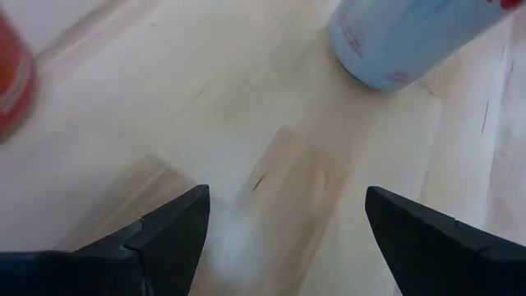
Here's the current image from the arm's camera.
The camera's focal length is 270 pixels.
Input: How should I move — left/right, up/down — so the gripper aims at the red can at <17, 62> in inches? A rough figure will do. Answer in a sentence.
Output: To face the red can at <17, 62> head-on, the hand should translate 4 inches left and 2 inches up.
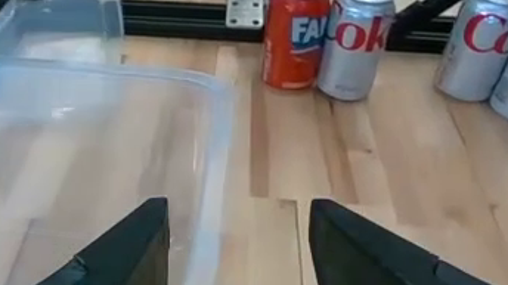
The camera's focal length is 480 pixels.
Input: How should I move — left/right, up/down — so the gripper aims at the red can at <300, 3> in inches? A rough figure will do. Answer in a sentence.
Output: To face the red can at <300, 3> head-on, the hand should translate 4 inches right and 1 inch up.
